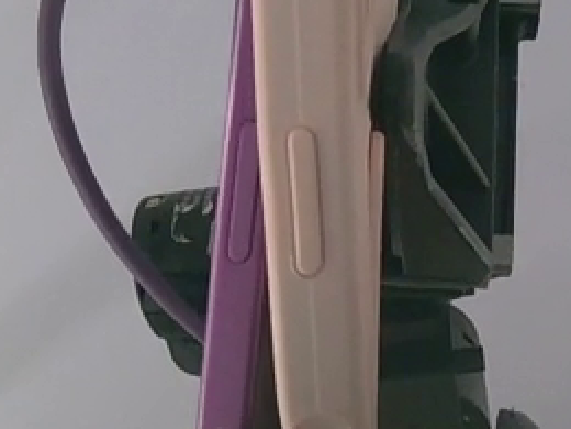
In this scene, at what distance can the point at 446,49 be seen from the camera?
225 mm

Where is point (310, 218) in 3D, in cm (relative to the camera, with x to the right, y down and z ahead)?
(0.3, 0.1, 10.3)

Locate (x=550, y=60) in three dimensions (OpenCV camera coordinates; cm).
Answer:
(23.8, -13.9, 76.6)

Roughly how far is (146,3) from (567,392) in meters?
0.51

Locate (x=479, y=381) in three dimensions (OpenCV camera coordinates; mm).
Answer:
(76, 65, 326)

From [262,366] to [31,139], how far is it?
69.9 cm

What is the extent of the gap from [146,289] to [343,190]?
0.708 feet

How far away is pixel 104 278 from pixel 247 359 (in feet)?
2.24

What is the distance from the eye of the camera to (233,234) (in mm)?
123

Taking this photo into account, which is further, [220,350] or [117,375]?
[117,375]

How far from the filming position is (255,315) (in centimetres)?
12.0

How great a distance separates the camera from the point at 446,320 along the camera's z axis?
32.3 centimetres

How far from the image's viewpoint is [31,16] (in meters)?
0.78

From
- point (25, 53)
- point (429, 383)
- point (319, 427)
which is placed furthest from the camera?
point (25, 53)

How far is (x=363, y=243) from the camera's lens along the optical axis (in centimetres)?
10.5

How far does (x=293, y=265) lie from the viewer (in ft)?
0.34

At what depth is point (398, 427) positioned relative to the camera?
1.039 ft

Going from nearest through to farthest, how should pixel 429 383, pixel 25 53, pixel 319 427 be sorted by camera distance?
1. pixel 319 427
2. pixel 429 383
3. pixel 25 53

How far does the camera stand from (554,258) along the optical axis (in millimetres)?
772

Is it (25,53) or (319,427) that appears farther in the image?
(25,53)

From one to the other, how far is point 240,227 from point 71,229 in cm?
68.5

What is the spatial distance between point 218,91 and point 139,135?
0.255 feet
